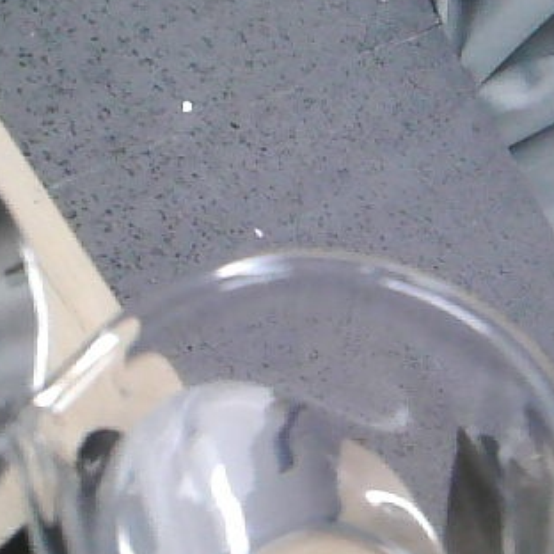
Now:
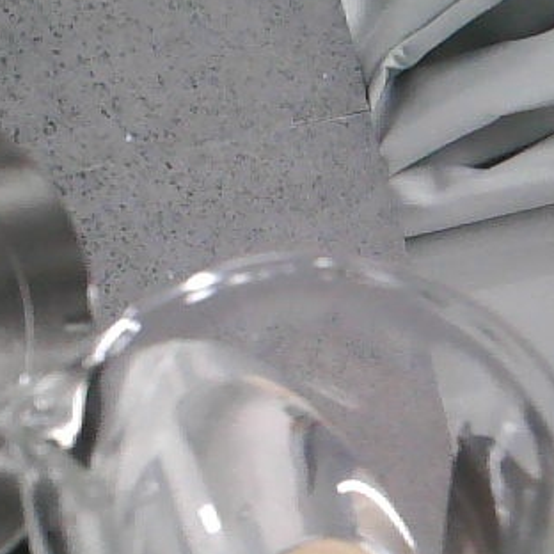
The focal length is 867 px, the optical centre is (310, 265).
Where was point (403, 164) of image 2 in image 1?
[489, 69]
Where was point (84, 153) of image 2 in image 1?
[144, 131]
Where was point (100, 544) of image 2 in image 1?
moved
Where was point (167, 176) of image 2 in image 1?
[235, 136]
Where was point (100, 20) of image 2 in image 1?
out of view
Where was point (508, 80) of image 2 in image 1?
out of view
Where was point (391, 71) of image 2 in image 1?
out of view
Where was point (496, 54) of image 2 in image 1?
out of view
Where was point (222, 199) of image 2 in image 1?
[299, 147]
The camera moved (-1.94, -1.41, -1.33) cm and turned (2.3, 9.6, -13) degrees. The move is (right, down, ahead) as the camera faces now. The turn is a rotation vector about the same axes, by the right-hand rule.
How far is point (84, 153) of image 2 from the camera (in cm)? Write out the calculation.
In image 1: (144, 131)
Lens distortion: small
Without the rotation = (144, 131) rotated by (-2.3, -9.6, 13) degrees = (22, 109)
Shift in x = 22 - 84 = -62 px
Pixels from centre = 22 - 310 = -288 px
Depth = (focal length × move right - pixels from centre × move ahead) / shift = (867 × (-1.94) - (-288) × (-1.33)) / (-62) = (-1681.98 - 383.04) / (-62) = -2065.02 / (-62) = 33.3 cm
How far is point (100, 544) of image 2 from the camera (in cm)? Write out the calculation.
In image 1: it moved, so can't triangulate
Depth by eye ≈ 9.0 cm
